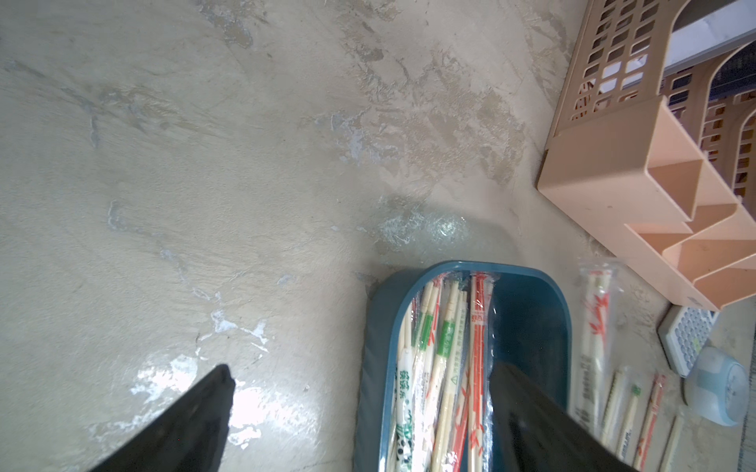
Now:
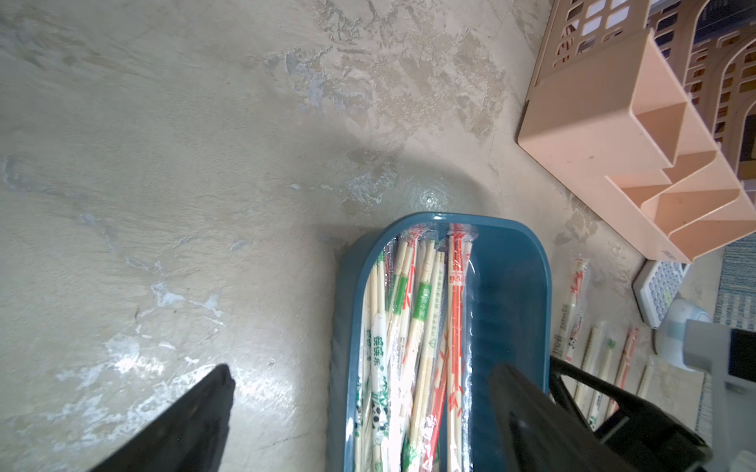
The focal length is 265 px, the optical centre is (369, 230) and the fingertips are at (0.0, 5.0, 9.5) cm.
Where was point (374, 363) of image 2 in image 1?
[400, 395]
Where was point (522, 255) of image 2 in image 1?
[543, 300]
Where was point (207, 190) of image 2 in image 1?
[262, 231]
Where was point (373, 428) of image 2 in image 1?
[397, 460]
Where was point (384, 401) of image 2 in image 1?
[409, 434]
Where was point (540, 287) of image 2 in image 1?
[560, 331]
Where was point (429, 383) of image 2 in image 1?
[450, 419]
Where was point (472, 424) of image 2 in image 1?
[492, 464]
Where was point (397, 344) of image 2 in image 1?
[422, 379]
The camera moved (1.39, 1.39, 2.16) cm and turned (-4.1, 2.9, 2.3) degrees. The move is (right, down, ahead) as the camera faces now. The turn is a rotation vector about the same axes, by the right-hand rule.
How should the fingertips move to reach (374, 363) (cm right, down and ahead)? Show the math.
In image 1: (400, 395)
Lens distortion: small
Corrected for the turn = (400, 395) rotated by (4.1, -2.9, -2.3) degrees = (391, 368)
Parallax in x = 391 - 374 = 17 px
Pixels from centre = 391 - 369 = 22 px
Depth = (focal length * move right - pixels from centre * move ahead) / parallax = (265 * 1.39 - 22 * 2.16) / 17 = (368.35 - 47.52) / 17 = 320.83 / 17 = 18.9 cm
Right of the camera: about 0.4 cm
Down from the camera: about 8.8 cm
From the fingertips = (right, down, depth) - fingertips = (0.4, 8.8, 18.9) - (0.0, 5.0, 9.5) = (0.4, 3.8, 9.4) cm
Between the fingers? no
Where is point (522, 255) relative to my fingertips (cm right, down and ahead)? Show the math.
In image 1: (543, 300)
Lens distortion: small, but non-square pixels can throw off triangulation
Depth by eye: about 20.5 cm
Right of the camera = (x - centre x) * depth / focal length = (522 - 369) * 20.5 / 265 = 11.8 cm
Down from the camera = (y - centre y) * depth / focal length = (255 - 230) * 20.5 / 265 = 1.9 cm
From the fingertips = (right, down, depth) - fingertips = (11.8, 1.9, 20.5) - (0.0, 5.0, 9.5) = (11.8, -3.1, 11.0) cm
Between the fingers? no
